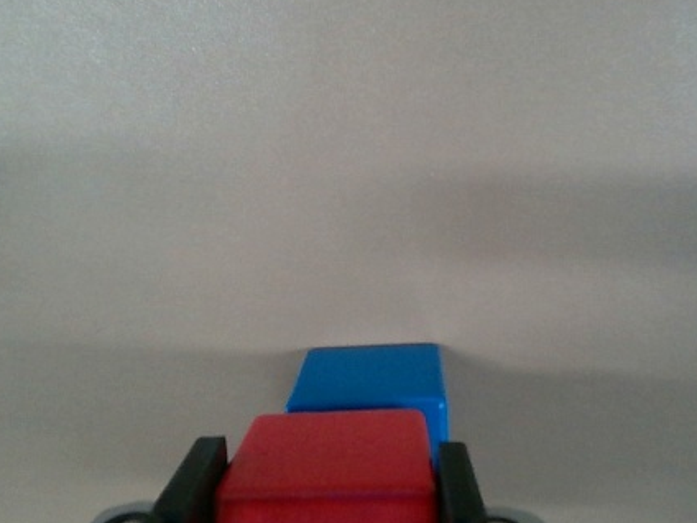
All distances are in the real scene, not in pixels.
The distance separating pixel x=508, y=140 and pixel x=186, y=250 is roughly 12.2 cm.
The Euclidean distance from pixel x=83, y=180 to pixel x=620, y=277 measures 19.6 cm.
The actual distance between pixel x=250, y=311 and pixel x=546, y=150 is close to 12.1 cm.
Pixel x=352, y=188 is at a depth of 22.4 cm.
